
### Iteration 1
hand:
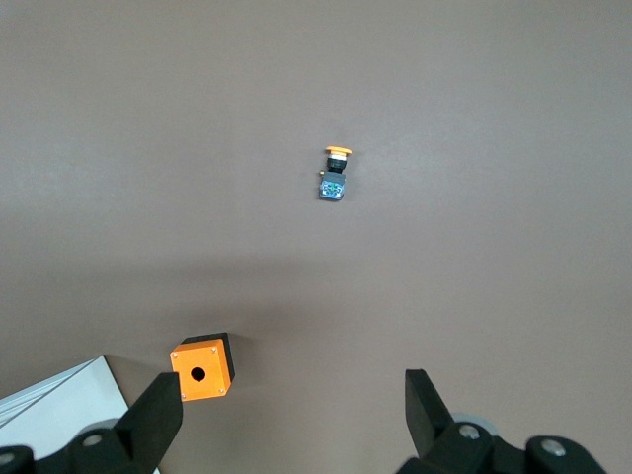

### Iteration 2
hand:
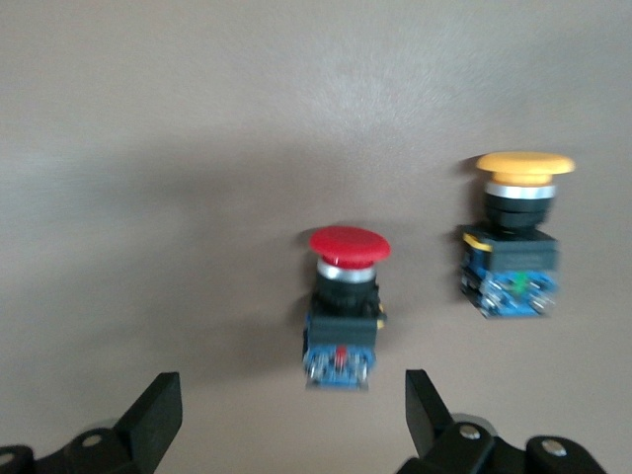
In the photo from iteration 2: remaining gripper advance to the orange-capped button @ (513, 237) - 21 mm.
